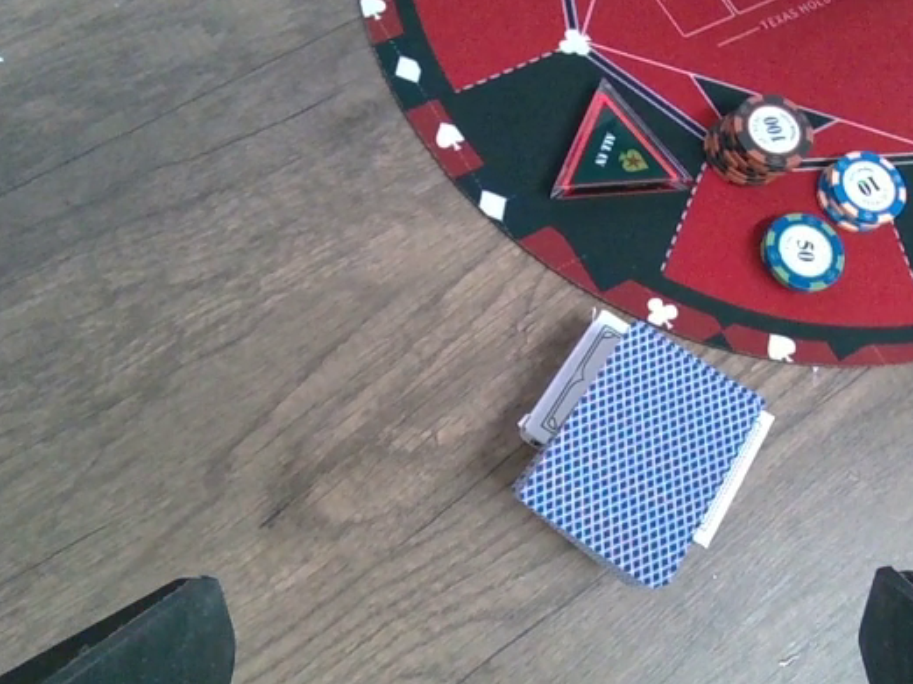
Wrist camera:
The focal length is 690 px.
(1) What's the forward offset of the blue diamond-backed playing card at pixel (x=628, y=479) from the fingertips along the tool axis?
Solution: 14.8 cm
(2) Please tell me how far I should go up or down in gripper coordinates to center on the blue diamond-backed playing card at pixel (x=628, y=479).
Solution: 7.7 cm down
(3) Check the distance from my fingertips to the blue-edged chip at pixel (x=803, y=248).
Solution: 28.0 cm
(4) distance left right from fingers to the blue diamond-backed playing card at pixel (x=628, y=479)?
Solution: 3.2 cm to the right
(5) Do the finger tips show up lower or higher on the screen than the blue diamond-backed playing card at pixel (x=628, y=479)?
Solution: lower
